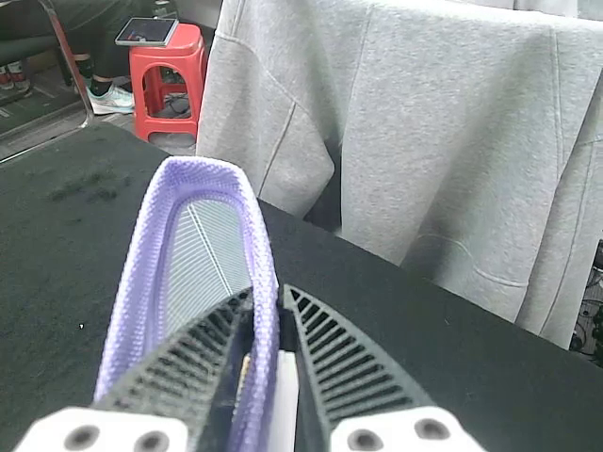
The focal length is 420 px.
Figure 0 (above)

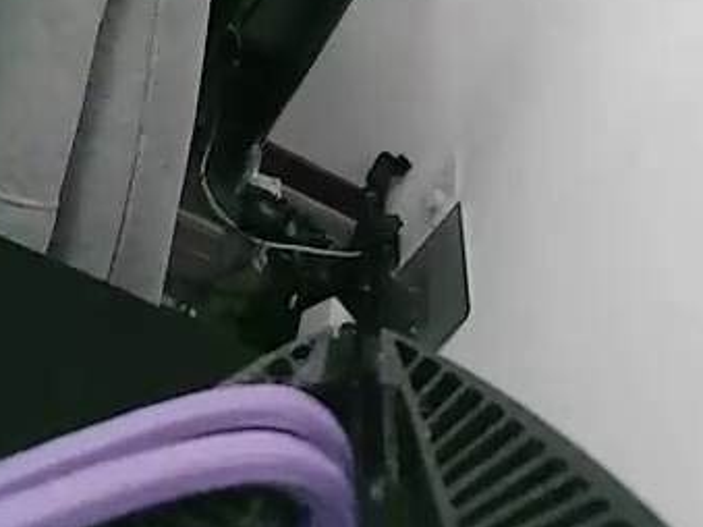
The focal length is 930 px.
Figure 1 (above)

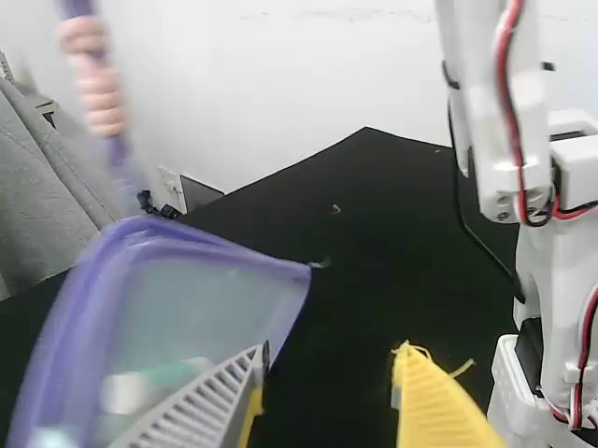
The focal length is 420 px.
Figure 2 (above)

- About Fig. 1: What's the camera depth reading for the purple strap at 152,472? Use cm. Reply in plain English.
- Approximately 9.2 cm.
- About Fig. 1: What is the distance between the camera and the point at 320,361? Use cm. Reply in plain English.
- 12.3 cm from the camera.
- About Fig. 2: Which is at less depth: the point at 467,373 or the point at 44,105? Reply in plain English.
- The point at 467,373, I think.
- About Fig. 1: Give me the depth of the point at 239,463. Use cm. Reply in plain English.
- Around 9.5 cm.
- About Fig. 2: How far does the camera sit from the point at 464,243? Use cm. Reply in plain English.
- About 50.5 cm.
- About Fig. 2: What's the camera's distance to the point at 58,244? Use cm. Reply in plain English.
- Maybe 64.2 cm.
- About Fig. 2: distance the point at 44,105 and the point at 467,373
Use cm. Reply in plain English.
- The distance is about 209.7 cm.
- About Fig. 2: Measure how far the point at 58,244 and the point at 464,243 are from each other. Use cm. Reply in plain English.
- Best guess: 57.9 cm.
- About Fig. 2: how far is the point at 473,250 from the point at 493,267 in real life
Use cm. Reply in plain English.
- Approximately 3.6 cm.
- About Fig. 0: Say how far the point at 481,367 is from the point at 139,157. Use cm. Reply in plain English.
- 56.7 cm or so.
